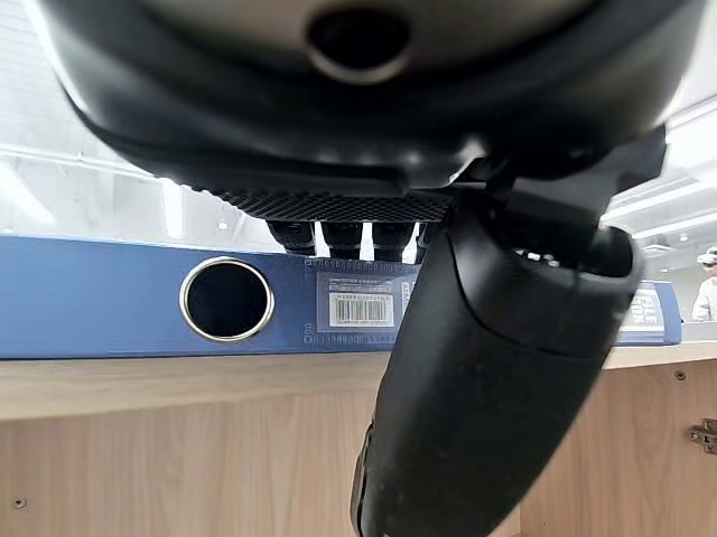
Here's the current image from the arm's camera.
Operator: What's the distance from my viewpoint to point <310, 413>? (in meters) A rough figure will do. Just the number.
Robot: 0.34
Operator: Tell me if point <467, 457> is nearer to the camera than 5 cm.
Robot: No.
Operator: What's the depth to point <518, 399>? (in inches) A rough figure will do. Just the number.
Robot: 3
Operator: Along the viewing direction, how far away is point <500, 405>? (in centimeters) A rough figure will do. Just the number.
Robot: 7
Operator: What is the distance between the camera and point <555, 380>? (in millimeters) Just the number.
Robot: 69
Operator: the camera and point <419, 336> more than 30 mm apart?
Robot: Yes.
